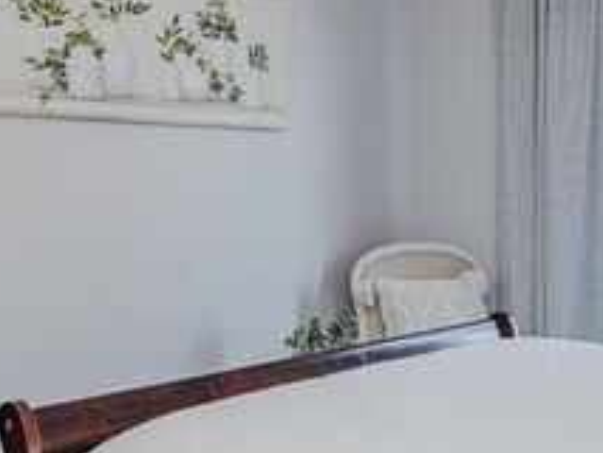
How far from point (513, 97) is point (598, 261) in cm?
65

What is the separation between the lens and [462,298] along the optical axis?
148 inches

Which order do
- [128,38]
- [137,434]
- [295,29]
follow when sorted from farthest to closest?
[295,29]
[128,38]
[137,434]

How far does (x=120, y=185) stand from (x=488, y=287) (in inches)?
58.4

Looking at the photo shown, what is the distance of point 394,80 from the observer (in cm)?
424

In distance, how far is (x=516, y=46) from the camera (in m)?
3.88

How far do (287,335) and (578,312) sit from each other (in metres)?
0.99

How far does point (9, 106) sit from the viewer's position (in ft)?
9.39

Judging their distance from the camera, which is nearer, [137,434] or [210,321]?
[137,434]

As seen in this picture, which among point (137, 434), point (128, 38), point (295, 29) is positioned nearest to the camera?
point (137, 434)

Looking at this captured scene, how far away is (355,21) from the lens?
4.04m

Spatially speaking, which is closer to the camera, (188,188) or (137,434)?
(137,434)

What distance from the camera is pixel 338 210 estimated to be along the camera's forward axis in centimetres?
398

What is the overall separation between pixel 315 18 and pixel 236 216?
2.63 ft

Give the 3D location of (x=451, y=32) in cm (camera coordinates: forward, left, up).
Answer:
(414, -57, 73)

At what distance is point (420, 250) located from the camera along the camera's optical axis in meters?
3.99

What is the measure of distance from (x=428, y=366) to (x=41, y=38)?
1.38 meters

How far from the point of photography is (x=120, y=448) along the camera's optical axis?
1757 millimetres

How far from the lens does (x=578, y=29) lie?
371cm

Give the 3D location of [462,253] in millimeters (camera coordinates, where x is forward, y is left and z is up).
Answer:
(4002, -584, -96)

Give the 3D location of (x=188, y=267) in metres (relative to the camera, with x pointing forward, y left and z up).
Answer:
(3.40, 0.34, -0.12)

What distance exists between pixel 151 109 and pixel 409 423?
1.65m
